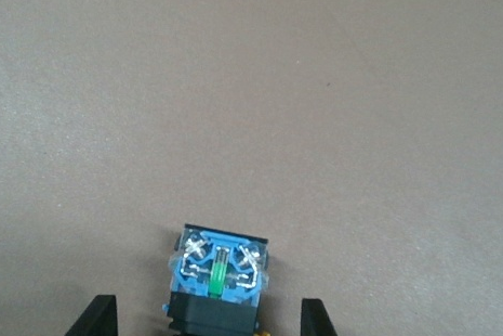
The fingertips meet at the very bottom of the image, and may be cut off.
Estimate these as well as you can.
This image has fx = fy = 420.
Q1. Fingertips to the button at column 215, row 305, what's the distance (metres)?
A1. 0.026 m

